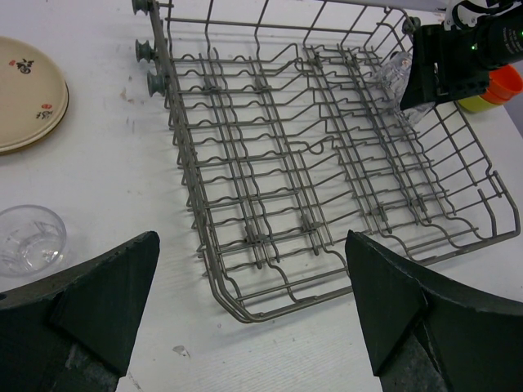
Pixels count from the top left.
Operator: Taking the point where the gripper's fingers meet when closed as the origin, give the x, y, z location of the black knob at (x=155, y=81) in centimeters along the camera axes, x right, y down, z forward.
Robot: (-11.5, -15.5, 20.5)
